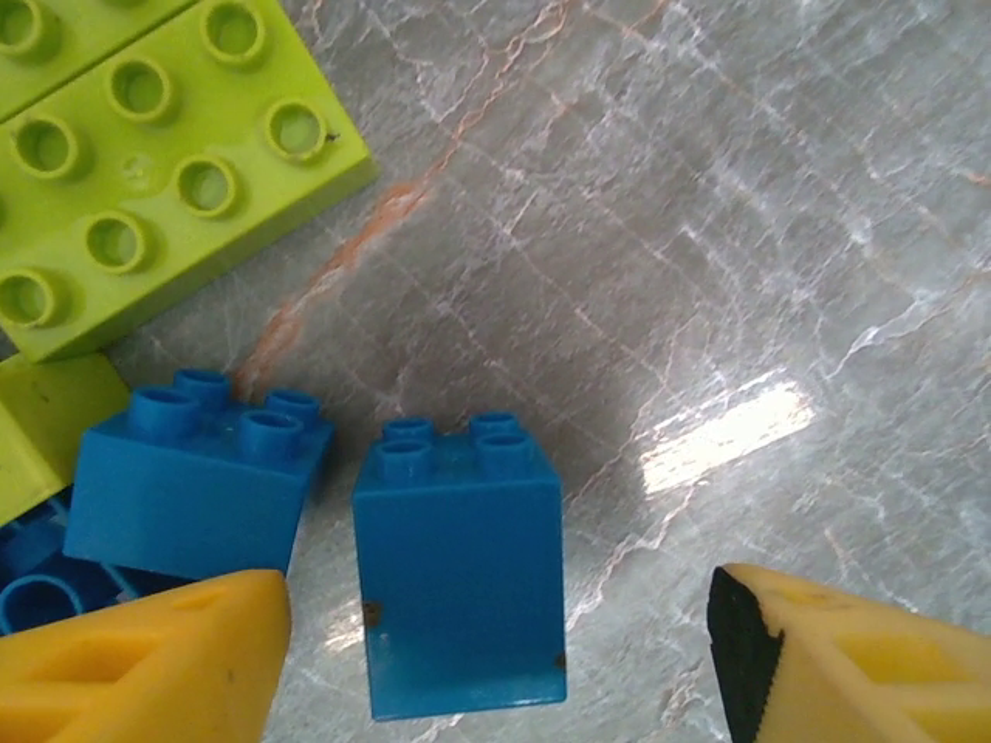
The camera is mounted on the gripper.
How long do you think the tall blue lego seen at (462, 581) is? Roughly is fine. 5 cm
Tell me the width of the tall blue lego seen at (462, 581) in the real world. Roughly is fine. 3 cm
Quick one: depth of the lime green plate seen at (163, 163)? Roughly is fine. 9 cm
